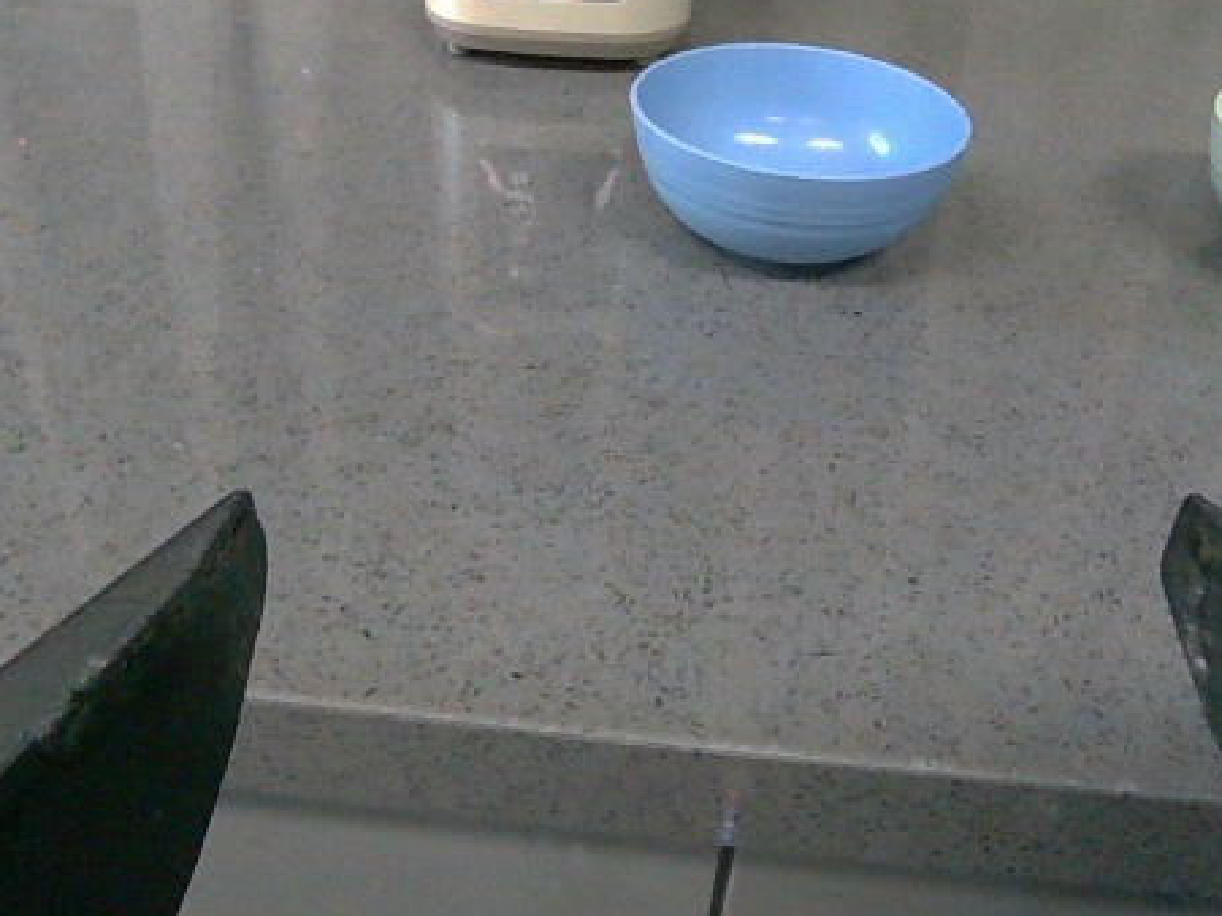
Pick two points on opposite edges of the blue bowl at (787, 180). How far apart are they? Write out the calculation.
Real span ≈ 12.3 cm
Edge pixels: (640, 153), (960, 153)
Span in the image = 960 - 640 = 320 px
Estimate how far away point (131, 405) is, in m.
0.346
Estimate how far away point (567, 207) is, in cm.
47.0
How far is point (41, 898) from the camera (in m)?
0.068
